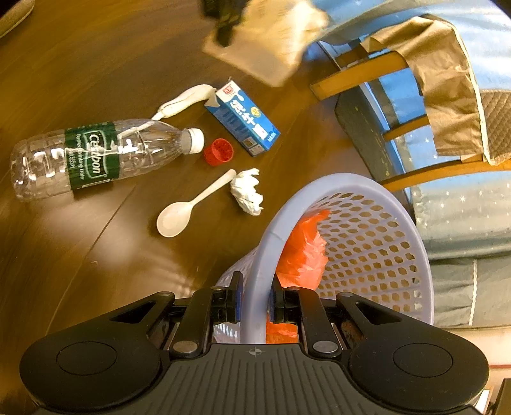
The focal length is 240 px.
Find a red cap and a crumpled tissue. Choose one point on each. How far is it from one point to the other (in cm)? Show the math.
Red cap: at (219, 152), depth ≈ 32.8 cm
Crumpled tissue: at (247, 192), depth ≈ 33.2 cm
Offset across the image ≈ 7.1 cm
Depth offset = 33.2 - 32.8 = 0.4 cm
Total distance = sqrt(offset across the image^2 + depth offset^2) = sqrt(7.1^2 + 0.4^2) = 7.1 cm
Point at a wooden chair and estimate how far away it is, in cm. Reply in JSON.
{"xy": [367, 73], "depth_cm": 43.8}
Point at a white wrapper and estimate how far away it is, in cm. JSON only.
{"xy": [182, 102], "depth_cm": 29.4}
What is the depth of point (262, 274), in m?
0.111
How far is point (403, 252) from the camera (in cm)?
20.5
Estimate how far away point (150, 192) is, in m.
0.269
